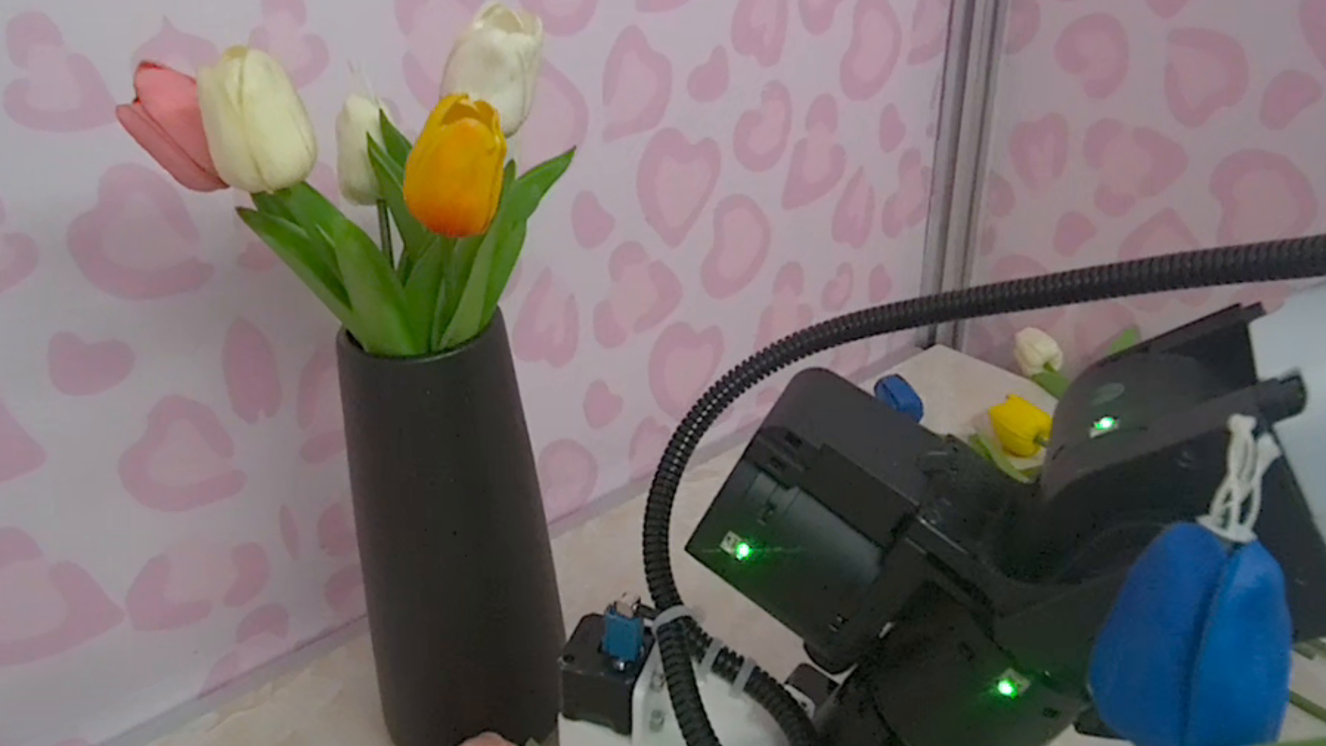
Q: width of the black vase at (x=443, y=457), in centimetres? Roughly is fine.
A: 8 cm
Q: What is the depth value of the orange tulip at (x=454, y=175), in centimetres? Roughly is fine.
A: 32 cm
